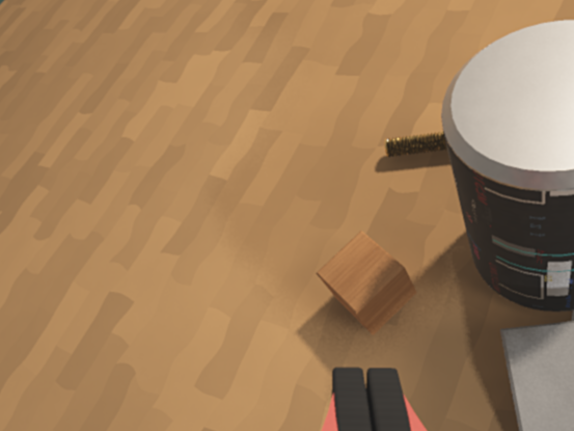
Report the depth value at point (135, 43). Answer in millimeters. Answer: Roughly 524 millimeters
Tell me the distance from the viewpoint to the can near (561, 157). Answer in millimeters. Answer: Roughly 150 millimeters
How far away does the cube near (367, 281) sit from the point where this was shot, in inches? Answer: Roughly 9.6 inches
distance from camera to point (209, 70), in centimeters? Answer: Roughly 44.8 centimeters
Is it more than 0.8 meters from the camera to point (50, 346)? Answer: No
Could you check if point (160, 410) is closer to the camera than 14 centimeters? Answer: No
